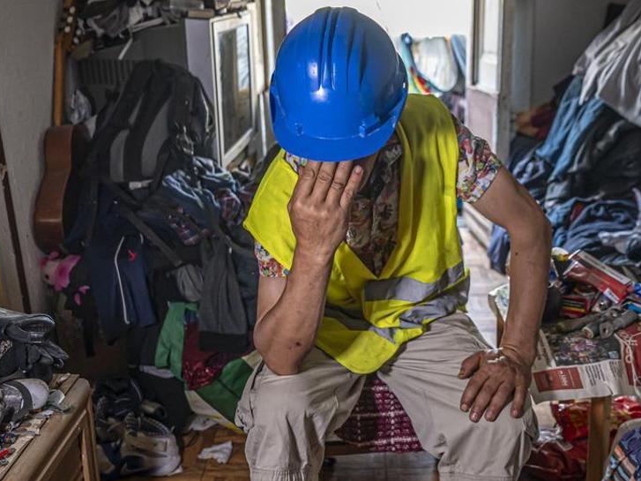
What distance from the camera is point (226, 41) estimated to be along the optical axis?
3402mm

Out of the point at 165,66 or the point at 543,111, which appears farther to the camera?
the point at 543,111

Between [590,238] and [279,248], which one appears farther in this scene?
[590,238]

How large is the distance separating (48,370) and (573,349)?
1098mm

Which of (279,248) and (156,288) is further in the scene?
(156,288)

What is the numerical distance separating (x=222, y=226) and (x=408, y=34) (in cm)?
338

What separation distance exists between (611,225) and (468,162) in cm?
170

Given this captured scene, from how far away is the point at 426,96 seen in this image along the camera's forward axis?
5.16ft

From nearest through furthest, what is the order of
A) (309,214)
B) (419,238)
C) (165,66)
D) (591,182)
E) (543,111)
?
1. (309,214)
2. (419,238)
3. (165,66)
4. (591,182)
5. (543,111)

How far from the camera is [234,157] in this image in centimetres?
372

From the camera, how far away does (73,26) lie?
244cm

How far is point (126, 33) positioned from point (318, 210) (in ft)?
5.65

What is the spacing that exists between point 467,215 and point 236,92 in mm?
1559

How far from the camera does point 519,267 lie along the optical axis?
1520mm

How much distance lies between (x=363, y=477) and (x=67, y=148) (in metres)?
1.33

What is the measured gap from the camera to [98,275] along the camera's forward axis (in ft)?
7.24

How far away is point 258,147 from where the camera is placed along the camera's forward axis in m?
4.45

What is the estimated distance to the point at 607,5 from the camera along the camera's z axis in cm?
404

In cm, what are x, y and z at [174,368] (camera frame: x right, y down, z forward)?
(-44, 39, 223)

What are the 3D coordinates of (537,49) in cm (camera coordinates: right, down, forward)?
(123, -108, 412)

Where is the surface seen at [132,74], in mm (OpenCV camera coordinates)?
(-640, -566, 2532)

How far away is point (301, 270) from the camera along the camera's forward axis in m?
1.29

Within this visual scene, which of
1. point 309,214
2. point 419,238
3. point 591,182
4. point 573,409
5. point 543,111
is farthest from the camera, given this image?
point 543,111
